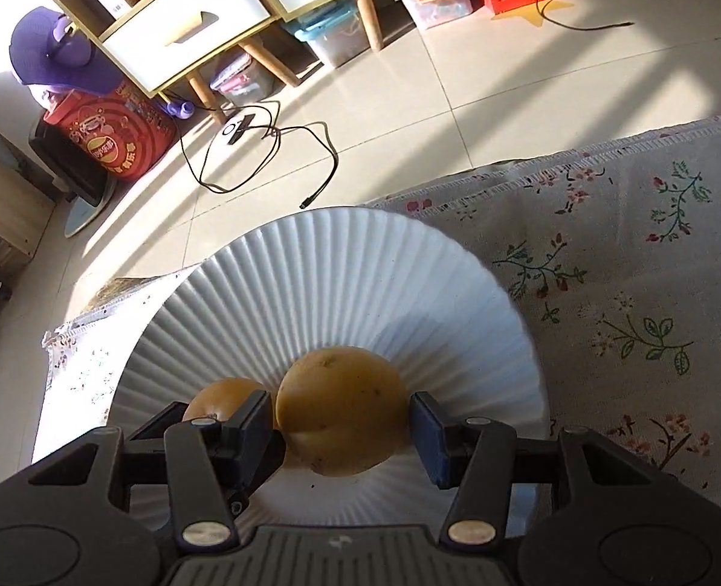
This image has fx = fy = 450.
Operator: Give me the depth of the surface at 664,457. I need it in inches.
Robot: 5.0
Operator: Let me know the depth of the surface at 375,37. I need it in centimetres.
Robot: 90.5
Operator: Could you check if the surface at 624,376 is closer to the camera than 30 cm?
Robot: yes
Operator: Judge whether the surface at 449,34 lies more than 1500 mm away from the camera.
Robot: no
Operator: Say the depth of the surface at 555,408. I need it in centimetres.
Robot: 15.6
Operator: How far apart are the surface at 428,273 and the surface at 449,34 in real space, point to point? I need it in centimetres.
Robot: 89.9
